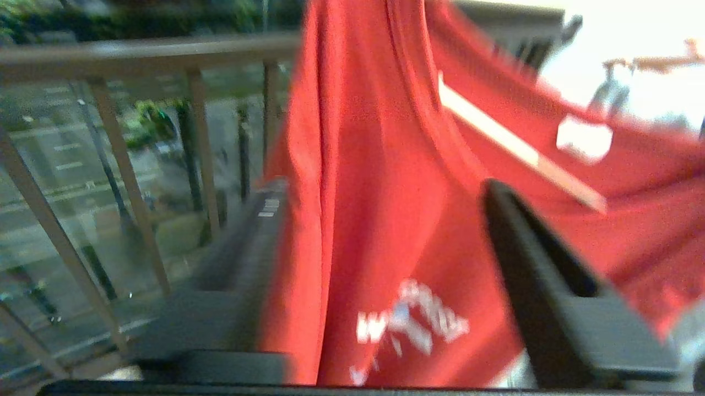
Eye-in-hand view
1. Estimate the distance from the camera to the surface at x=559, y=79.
1.088 m.
